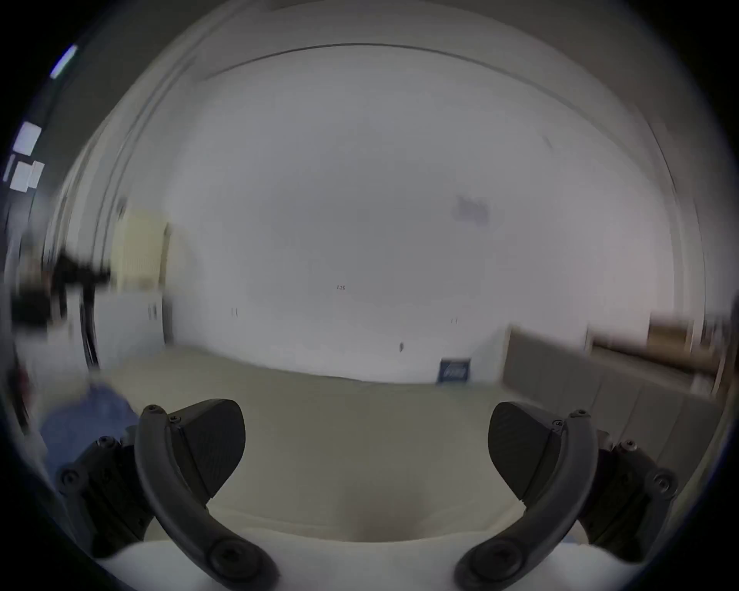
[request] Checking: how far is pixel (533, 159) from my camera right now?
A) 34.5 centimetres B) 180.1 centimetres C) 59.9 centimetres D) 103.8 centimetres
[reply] D
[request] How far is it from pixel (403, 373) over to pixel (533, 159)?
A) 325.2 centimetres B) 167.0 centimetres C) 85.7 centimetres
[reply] B
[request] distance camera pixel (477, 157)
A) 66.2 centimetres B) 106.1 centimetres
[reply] B
